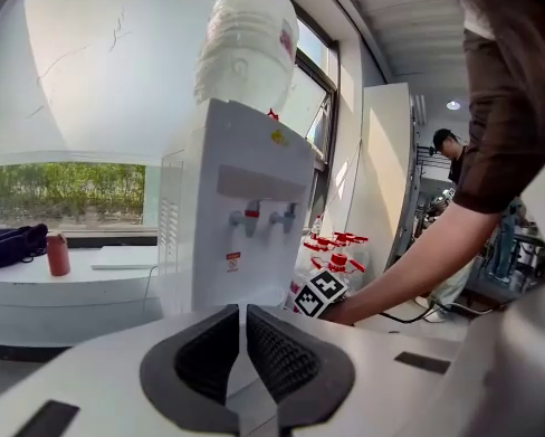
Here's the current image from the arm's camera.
Does this frame include the dispenser? yes
Distance from camera to pixel (x=364, y=96) minus distance to pixel (x=249, y=301): what is it? A rough figure will do. Pixel (x=364, y=96) is 37 inches farther back.
